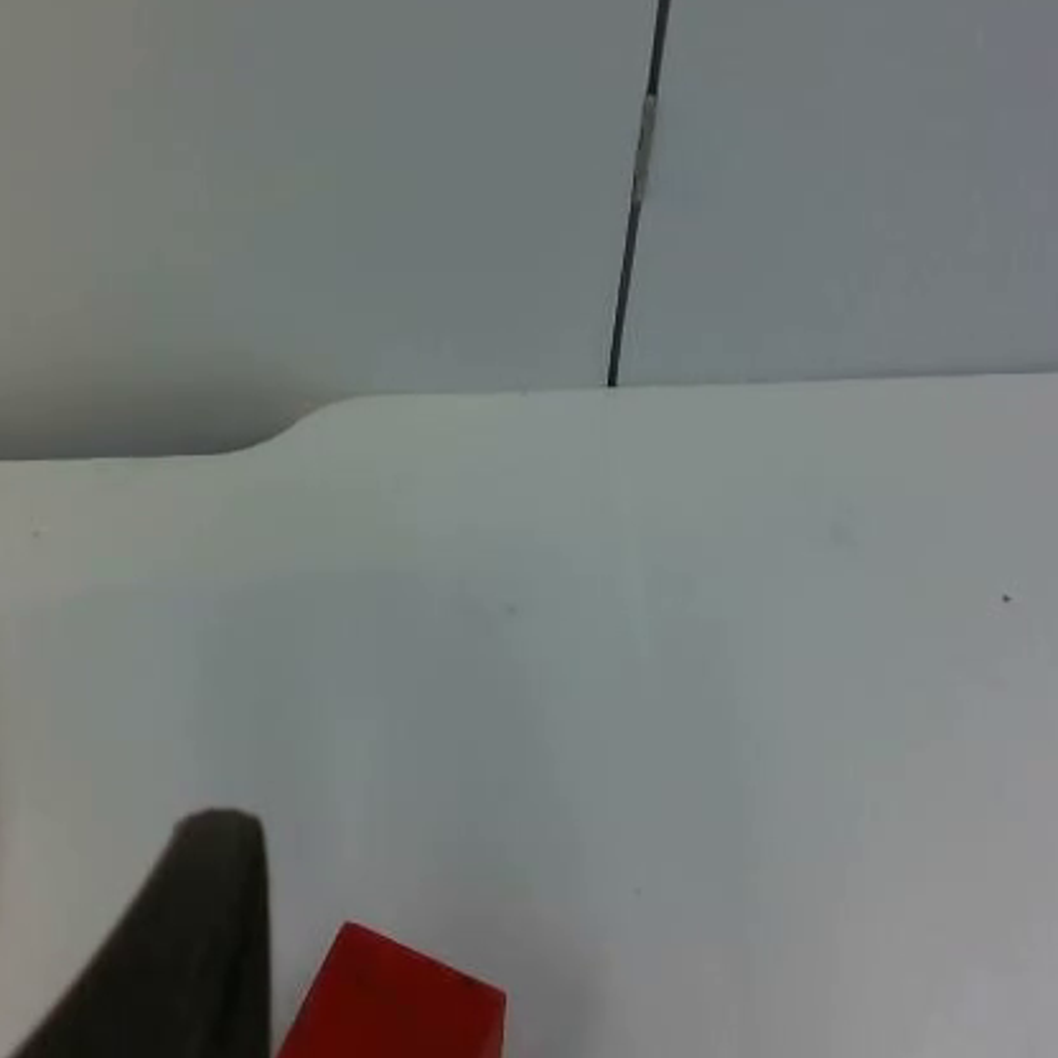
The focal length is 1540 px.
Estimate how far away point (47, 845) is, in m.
0.514
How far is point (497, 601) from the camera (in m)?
0.569
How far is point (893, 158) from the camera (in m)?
0.544
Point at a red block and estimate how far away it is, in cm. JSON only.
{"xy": [387, 1018], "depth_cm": 42.1}
